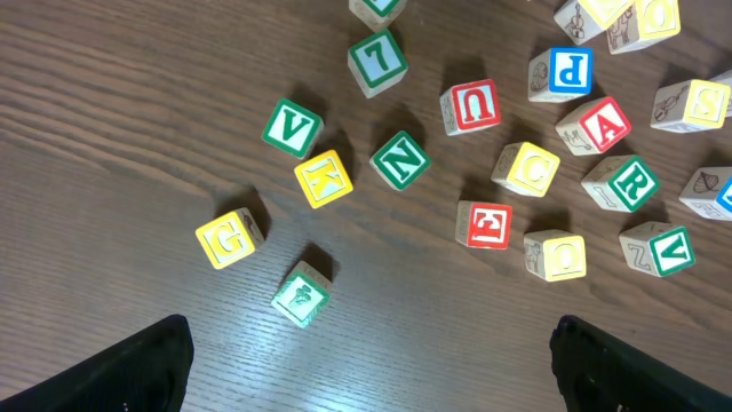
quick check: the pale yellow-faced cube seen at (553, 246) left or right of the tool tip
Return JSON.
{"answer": "right"}
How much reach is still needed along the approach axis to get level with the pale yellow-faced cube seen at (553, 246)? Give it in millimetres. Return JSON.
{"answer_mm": 149}
